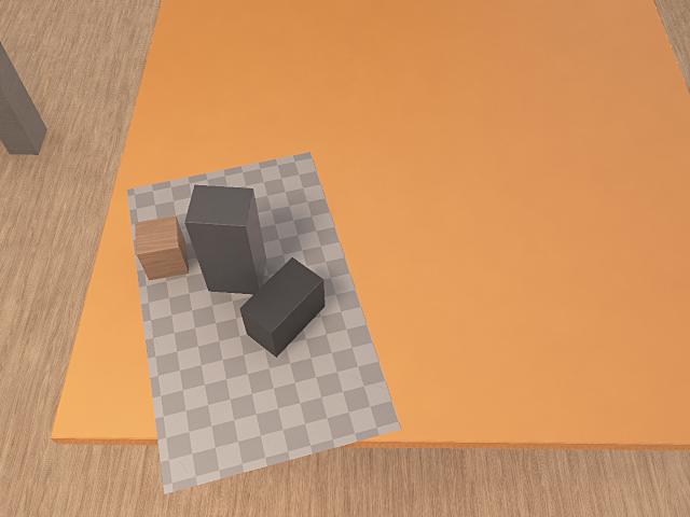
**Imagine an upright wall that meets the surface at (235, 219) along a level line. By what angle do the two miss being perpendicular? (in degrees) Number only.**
1

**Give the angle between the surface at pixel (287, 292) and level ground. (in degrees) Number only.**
0

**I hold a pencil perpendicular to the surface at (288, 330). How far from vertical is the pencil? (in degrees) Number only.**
90

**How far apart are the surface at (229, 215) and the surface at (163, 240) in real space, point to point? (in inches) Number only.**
6.1

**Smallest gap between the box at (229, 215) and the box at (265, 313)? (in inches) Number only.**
1.1

